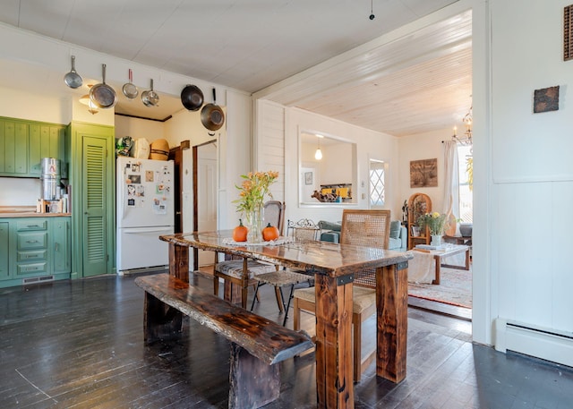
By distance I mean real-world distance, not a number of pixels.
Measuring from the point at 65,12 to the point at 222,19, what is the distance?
1.28 m

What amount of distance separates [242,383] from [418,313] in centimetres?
209

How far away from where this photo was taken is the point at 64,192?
467 centimetres

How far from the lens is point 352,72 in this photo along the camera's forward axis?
3486 mm

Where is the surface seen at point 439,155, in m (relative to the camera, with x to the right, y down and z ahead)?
(3.34, -1.08, 6.89)

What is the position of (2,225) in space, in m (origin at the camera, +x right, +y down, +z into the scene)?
(-3.57, 0.26, 3.96)

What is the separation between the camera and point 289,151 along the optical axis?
15.9 ft

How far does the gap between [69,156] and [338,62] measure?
12.9 feet

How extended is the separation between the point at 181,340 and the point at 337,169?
661cm

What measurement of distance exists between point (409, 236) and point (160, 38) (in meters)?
5.97

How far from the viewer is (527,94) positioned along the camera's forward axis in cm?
220

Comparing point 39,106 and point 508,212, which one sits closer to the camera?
point 508,212

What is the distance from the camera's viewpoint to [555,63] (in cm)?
209

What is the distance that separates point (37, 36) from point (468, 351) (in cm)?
455

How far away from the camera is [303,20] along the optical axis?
2764 mm

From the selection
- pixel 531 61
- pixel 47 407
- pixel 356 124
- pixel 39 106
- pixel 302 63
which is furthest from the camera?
pixel 356 124

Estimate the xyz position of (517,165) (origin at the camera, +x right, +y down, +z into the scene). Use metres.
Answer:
(1.64, -0.28, 2.24)

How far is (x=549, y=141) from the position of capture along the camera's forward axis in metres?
2.12

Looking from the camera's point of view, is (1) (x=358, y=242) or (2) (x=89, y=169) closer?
(1) (x=358, y=242)

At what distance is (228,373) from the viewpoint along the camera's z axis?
197cm

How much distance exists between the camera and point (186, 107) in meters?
3.99

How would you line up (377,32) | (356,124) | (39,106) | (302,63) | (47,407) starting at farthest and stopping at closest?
(356,124) > (39,106) > (302,63) > (377,32) > (47,407)

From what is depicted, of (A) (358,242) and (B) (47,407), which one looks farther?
(A) (358,242)
